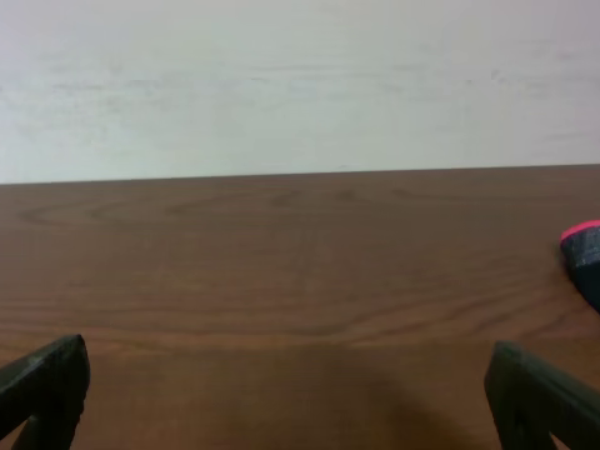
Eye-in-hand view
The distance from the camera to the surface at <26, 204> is 54.1 centimeters.
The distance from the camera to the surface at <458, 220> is 49.7 centimeters.
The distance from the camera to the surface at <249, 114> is 57.4 centimeters.
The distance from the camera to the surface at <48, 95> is 54.5 centimeters.
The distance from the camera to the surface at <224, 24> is 51.4 centimeters.
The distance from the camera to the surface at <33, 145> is 57.9 centimeters.
